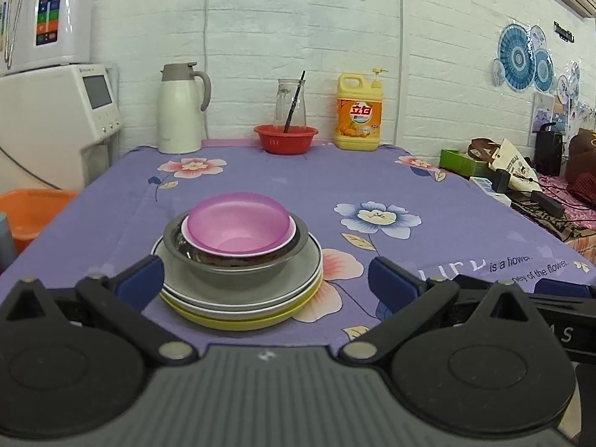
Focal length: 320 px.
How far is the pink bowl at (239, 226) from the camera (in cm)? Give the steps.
Actual span ≈ 11.1 cm
Edge pixels: (182, 225), (295, 225)
Span in the image = 295 - 182 = 113 px
Distance = focal length · actual span / span in the image = 320 · 11.1 / 113 = 31.4 cm
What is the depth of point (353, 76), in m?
0.903
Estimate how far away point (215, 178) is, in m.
0.653
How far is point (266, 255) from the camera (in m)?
0.264
